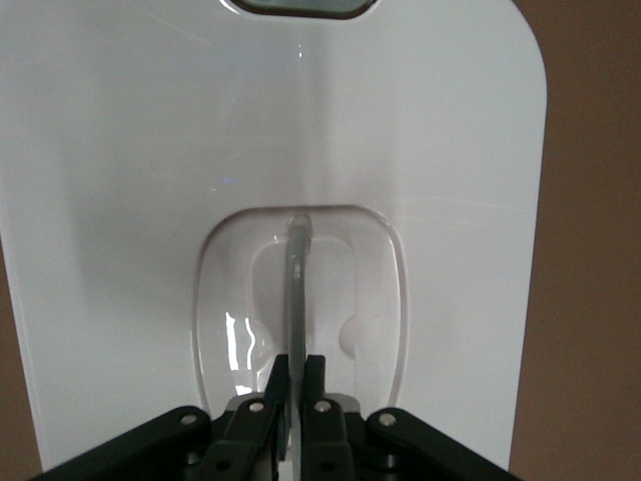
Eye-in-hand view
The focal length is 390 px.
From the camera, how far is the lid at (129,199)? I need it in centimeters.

17.9cm

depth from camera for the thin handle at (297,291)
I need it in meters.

0.170m

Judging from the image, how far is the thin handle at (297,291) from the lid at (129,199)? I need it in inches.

3.5in

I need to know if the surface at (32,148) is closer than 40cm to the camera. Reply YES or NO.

YES

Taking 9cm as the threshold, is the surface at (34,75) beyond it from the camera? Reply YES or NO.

YES

